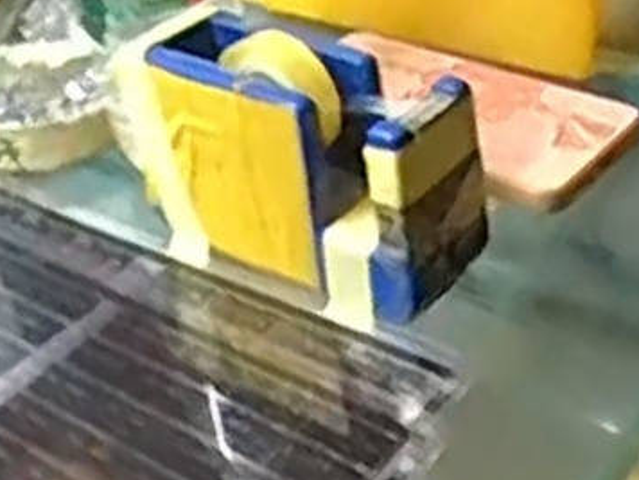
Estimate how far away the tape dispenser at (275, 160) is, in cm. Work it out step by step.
Edges: (145, 178), (483, 178)
Real span: about 12.3 cm
Apparent span = 483 - 145 = 338 px
Focal length: about 1280 px
Depth = focal length * real span / apparent span = 1280 * 12.3 / 338 = 46.6 cm
